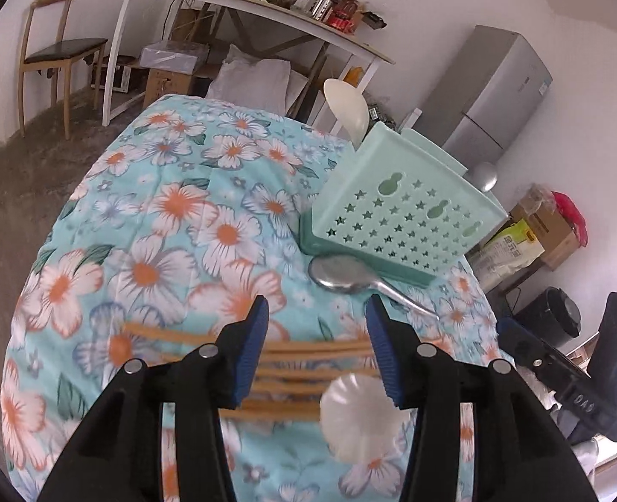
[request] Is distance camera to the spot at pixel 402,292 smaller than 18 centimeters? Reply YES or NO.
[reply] NO.
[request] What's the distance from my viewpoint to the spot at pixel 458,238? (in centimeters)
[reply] 24.6 centimeters.
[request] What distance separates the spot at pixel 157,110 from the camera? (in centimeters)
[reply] 30.4 centimeters.
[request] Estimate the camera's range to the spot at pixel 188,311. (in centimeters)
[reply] 15.6 centimeters.
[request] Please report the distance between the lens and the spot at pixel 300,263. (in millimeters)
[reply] 231 millimeters.
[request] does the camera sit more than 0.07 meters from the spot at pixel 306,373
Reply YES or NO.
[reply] YES.
